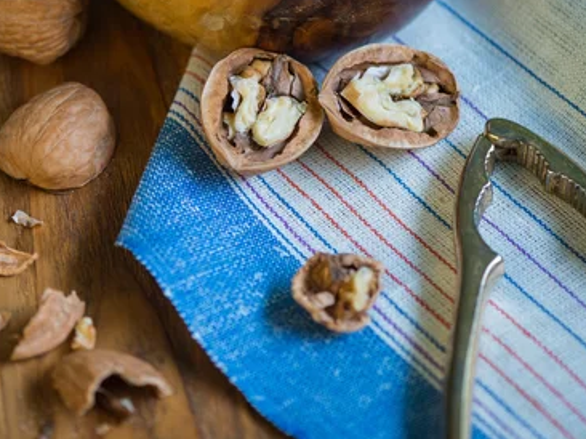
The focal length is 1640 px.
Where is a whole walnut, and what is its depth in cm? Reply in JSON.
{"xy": [24, 2], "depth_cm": 50.3}
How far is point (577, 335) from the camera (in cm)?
45.2
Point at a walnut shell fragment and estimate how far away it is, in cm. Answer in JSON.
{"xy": [391, 96], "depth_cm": 48.5}
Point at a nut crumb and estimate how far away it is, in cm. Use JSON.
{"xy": [338, 289], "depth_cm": 45.3}
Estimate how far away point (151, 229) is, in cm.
46.2
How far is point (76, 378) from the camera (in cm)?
43.3
